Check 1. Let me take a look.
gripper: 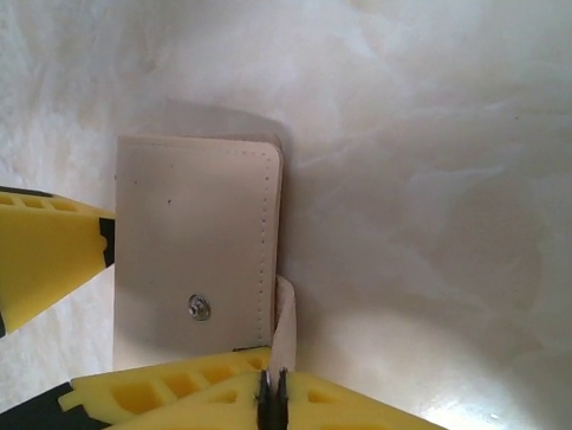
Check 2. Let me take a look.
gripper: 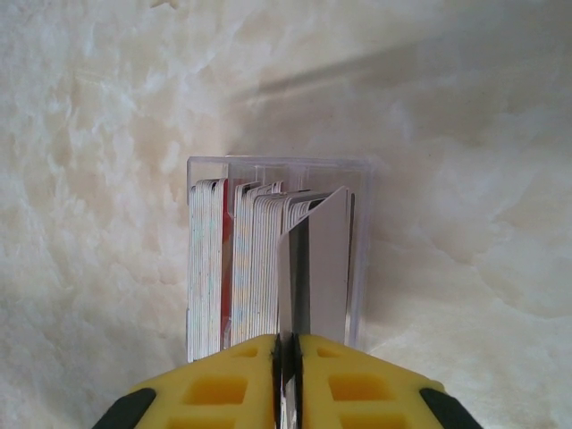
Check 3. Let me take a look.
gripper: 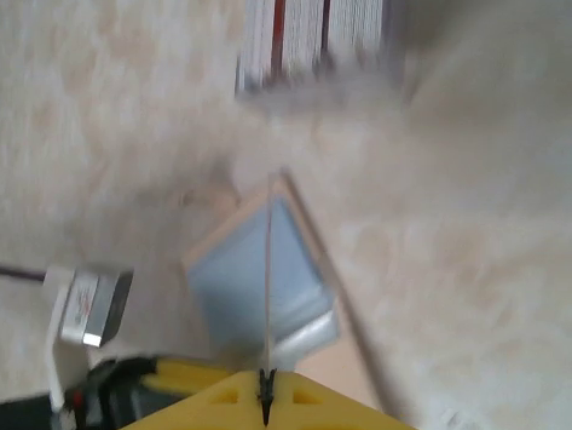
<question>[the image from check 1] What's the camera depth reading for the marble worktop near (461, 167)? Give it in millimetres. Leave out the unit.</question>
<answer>99</answer>
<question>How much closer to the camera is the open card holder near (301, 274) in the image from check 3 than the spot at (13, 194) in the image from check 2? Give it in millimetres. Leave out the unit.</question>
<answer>117</answer>
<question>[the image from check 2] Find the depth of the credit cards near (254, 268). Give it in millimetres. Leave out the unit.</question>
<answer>129</answer>
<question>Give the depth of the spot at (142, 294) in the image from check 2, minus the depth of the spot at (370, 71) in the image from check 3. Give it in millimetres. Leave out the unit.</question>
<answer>79</answer>
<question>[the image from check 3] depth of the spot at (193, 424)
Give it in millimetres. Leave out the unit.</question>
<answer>70</answer>
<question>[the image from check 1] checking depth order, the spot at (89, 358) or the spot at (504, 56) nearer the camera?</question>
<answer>spot at (504, 56)</answer>
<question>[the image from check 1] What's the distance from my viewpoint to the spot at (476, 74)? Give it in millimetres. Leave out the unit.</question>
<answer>95</answer>
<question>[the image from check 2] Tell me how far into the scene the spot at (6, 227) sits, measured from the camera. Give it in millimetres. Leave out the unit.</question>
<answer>414</answer>
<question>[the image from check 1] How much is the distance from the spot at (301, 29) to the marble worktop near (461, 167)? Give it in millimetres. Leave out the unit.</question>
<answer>60</answer>
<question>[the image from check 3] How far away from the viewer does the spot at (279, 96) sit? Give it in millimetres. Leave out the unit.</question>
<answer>247</answer>
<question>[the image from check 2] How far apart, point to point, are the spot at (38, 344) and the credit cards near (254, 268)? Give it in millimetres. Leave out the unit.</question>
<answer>397</answer>
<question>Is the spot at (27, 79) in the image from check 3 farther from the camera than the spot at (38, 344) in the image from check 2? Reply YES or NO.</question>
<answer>YES</answer>
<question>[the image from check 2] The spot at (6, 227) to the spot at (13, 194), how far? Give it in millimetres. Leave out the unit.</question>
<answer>50</answer>
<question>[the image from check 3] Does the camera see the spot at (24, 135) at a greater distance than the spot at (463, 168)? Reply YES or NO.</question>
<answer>YES</answer>
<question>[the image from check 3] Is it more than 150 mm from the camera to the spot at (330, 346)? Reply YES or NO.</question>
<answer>YES</answer>
